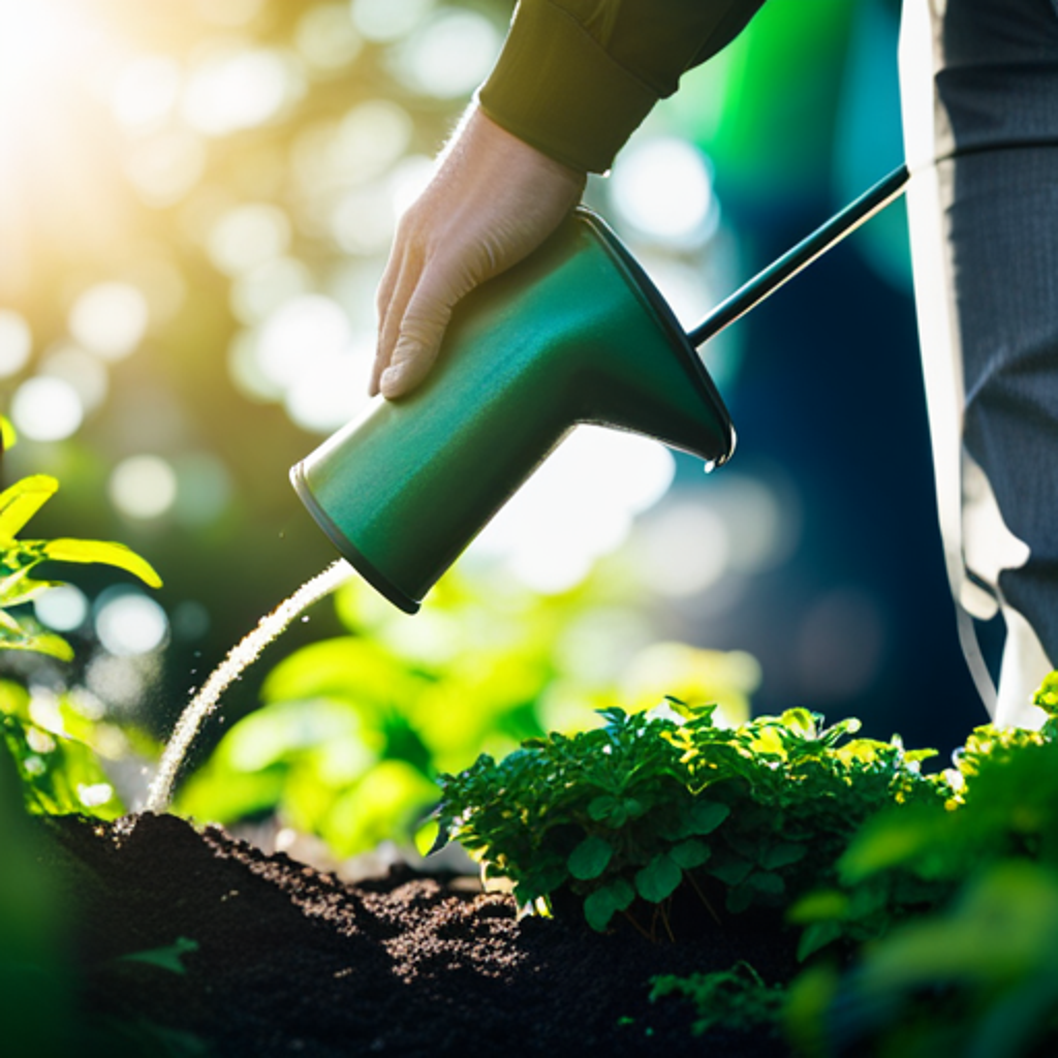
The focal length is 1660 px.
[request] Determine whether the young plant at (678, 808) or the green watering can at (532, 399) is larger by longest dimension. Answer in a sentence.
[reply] By real-world size, the winner out of the young plant at (678, 808) and the green watering can at (532, 399) is the green watering can.
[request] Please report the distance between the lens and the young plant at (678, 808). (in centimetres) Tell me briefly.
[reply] The young plant at (678, 808) sits 93.7 cm from the camera.
